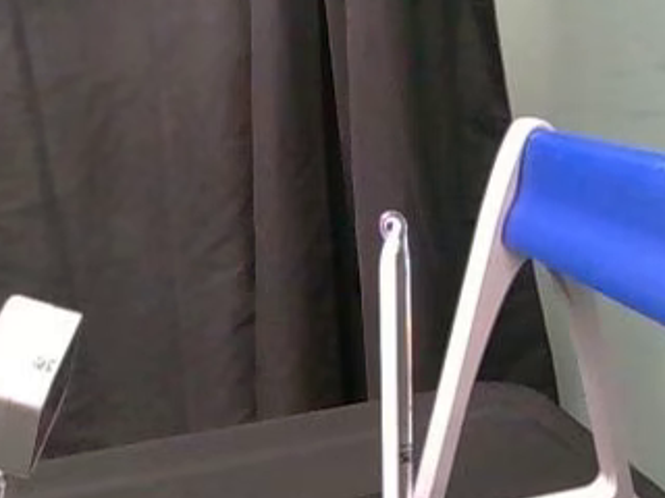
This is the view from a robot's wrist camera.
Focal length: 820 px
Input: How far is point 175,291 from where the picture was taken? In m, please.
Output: ~1.170 metres.
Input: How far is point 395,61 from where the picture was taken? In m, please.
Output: ~0.870 metres.
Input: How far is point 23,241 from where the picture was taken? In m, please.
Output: ~1.203 metres.
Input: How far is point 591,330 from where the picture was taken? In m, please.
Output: ~0.514 metres.
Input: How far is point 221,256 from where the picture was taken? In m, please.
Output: ~1.112 metres.
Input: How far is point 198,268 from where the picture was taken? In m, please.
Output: ~1.137 metres.
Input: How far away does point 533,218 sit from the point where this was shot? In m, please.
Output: ~0.452 metres.
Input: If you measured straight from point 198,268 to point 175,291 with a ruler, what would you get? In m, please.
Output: ~0.061 metres.
